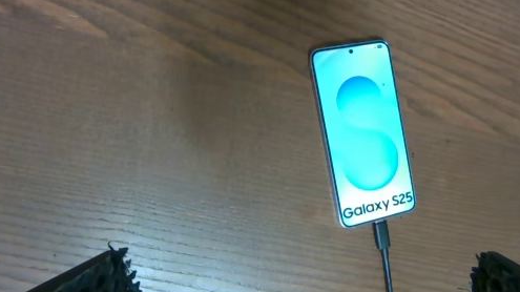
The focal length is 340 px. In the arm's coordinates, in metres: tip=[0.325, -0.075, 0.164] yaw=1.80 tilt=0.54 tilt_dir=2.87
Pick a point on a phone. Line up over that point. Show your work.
Phone: at (352, 68)
Going straight down, the gripper lands at: (230, 199)
Offset right in the picture: about 0.094 m
Offset up in the picture: about 0.104 m
Picture right, in the arm's axes = (cos(yaw), sin(yaw)) = (cos(1.80), sin(1.80)) = (-0.227, 0.974)
Picture up, in the arm's axes = (-sin(yaw), cos(yaw)) = (-0.974, -0.227)
Move = offset right * picture right + offset up * picture up = 0.094 * (-0.227, 0.974) + 0.104 * (-0.974, -0.227) = (-0.123, 0.068) m
Target = tip + move = (0.325, -0.075) + (-0.123, 0.068) = (0.202, -0.007) m
Length of the move = sqrt((-0.123)^2 + 0.068^2) = 0.141 m
Lined up to begin with (within 0.02 m)? 0.141 >= 0.02, so no
